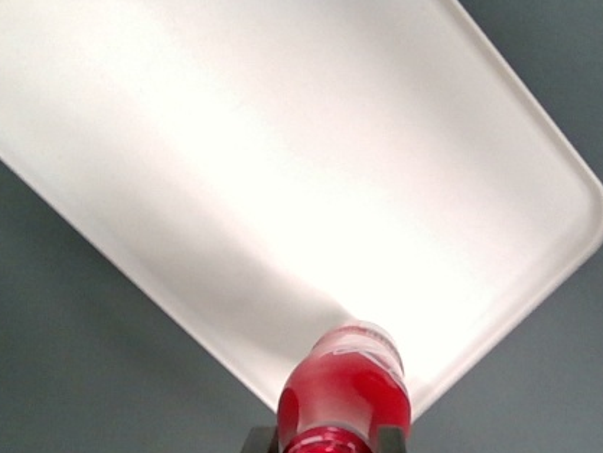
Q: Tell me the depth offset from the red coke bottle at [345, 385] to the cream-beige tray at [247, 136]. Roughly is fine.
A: 179 mm
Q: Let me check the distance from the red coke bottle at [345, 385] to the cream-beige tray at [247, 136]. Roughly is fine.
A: 212 mm
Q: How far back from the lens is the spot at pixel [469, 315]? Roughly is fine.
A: 366 mm
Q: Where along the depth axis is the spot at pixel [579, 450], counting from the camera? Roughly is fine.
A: 381 mm
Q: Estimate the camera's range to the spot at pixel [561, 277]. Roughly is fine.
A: 366 mm
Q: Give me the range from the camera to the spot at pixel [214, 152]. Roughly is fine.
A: 348 mm
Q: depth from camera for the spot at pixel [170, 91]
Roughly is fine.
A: 343 mm
